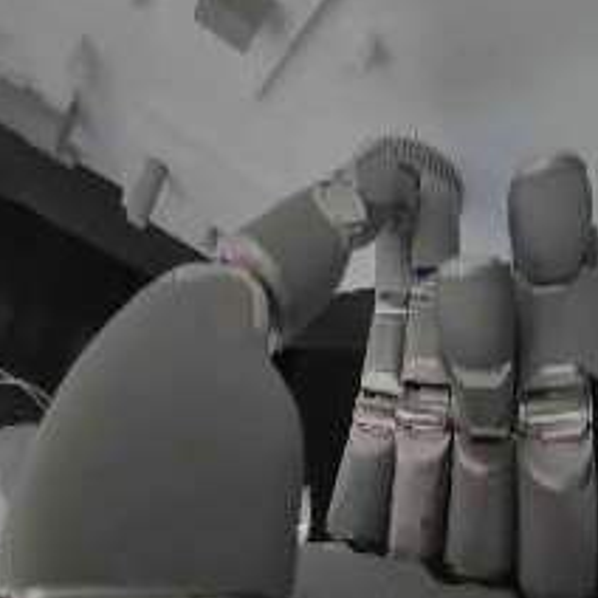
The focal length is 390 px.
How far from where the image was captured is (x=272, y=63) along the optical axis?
0.147m

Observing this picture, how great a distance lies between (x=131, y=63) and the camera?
18.1 cm

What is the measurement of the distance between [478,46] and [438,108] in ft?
0.105

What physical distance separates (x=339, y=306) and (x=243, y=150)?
0.213 m

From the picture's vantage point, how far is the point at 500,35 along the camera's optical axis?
0.105 m

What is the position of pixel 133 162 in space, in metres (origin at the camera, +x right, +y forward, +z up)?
(-0.128, 0.275, 0.086)

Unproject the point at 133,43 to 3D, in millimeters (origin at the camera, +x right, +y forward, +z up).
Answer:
(-83, 167, 104)

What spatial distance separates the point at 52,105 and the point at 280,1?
0.188 metres

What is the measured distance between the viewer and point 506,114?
130 mm

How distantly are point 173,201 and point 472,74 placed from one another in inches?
9.09

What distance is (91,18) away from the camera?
0.157 meters

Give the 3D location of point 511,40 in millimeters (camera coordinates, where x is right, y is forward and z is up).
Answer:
(70, 105, 70)

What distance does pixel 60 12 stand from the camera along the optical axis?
157mm

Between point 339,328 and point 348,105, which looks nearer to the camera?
point 348,105

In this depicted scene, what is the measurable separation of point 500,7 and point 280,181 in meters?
0.158

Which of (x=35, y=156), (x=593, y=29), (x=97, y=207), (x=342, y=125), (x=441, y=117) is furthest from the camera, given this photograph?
(x=97, y=207)

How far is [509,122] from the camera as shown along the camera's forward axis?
13.3 centimetres

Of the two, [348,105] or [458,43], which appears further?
[348,105]

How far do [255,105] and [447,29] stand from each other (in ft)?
0.326

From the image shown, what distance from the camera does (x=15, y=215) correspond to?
21.47 inches

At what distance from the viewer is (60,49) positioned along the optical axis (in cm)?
16.5

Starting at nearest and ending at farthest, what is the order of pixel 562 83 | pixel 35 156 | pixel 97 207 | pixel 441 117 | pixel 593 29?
pixel 593 29, pixel 562 83, pixel 441 117, pixel 35 156, pixel 97 207

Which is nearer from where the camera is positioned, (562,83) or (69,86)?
(562,83)
